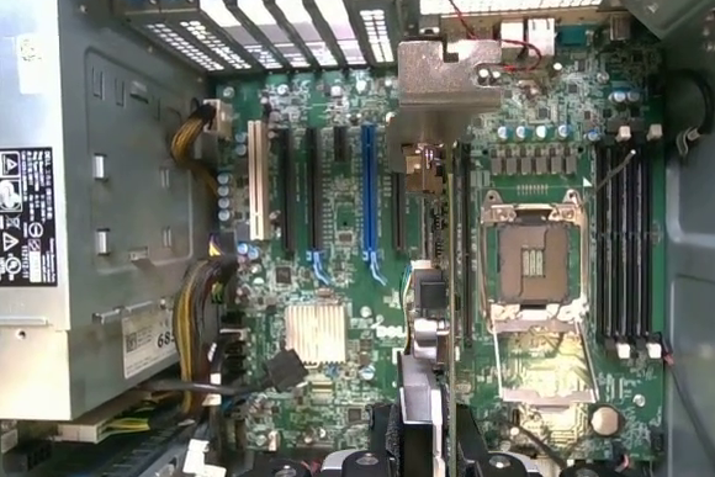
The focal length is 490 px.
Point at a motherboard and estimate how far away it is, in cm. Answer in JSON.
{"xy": [324, 345], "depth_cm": 35.5}
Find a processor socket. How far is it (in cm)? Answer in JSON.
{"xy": [533, 263], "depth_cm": 34.5}
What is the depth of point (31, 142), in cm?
22.1
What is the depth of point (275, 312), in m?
0.365
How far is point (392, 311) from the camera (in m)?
0.357
